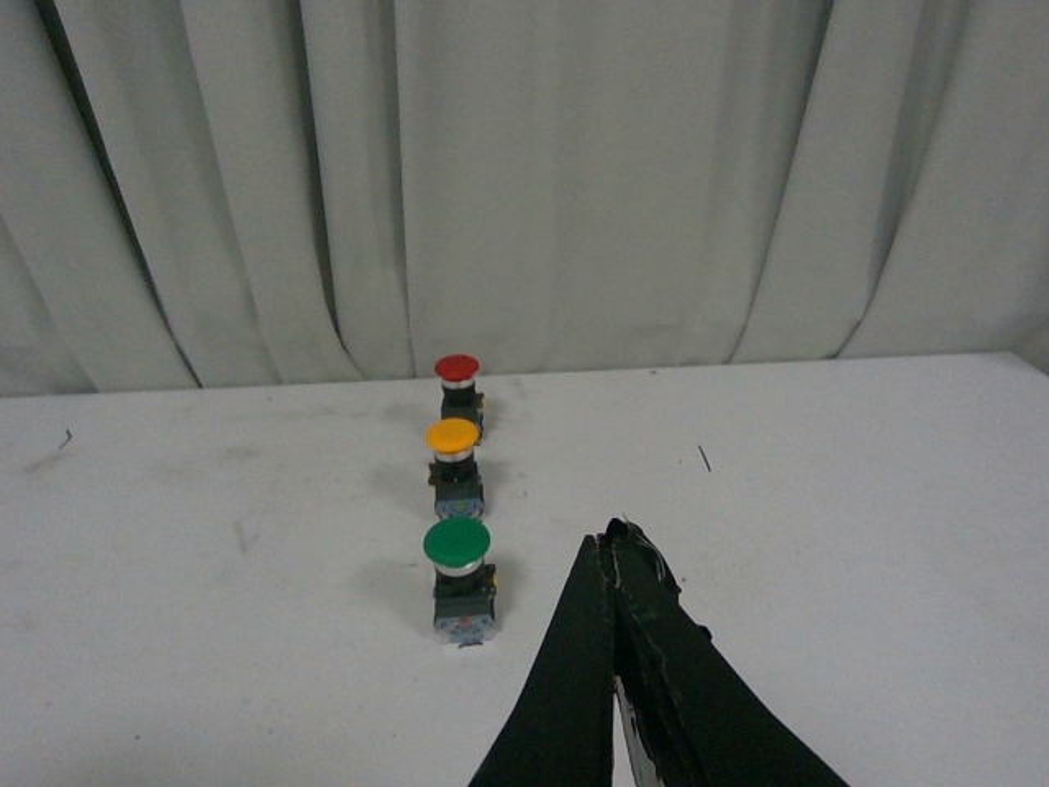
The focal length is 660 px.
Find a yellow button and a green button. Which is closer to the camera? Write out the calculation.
Yellow button: at (453, 435), depth ≈ 46.1 cm
Green button: at (456, 541), depth ≈ 37.1 cm
Compare the depths: 37.1 < 46.1
Closer: green button
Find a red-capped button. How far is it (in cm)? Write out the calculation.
Position in the image: (453, 368)
Edges: (435, 368), (477, 368)
Size in pixels = 477 − 435 = 42 px
True size ≈ 3.6 cm
Depth = focal length × true size / size in pixels = 660 × 3.6 / 42 = 56.6 cm
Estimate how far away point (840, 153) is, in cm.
55.0
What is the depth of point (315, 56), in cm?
49.5
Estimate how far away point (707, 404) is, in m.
0.63
